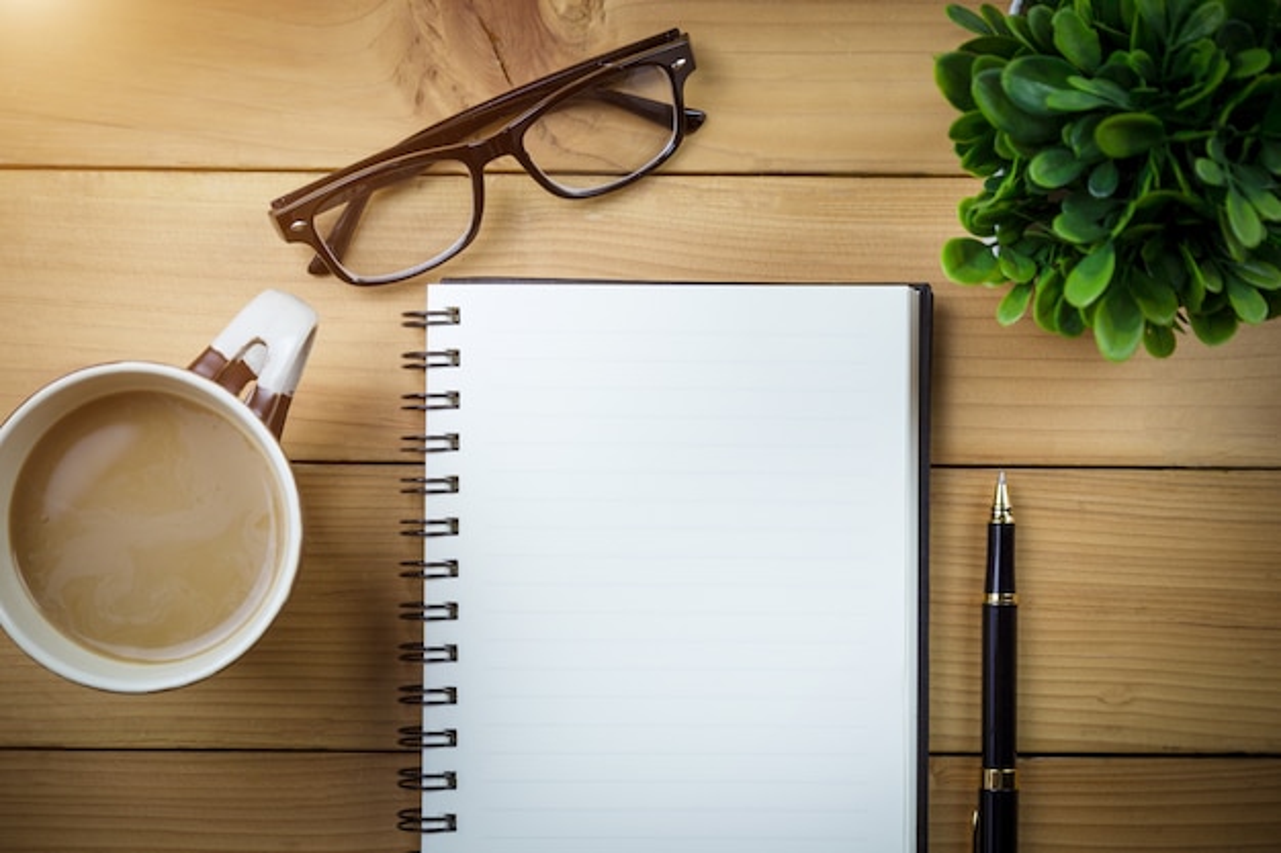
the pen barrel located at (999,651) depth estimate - 54.6 cm.
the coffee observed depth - 51.7 cm.
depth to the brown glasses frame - 55.1 cm.
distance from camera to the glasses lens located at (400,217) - 56.6 cm.
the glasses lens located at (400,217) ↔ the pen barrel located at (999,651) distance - 22.8 cm.
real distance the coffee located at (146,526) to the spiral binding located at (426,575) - 8.5 cm.
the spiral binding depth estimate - 55.1 cm.
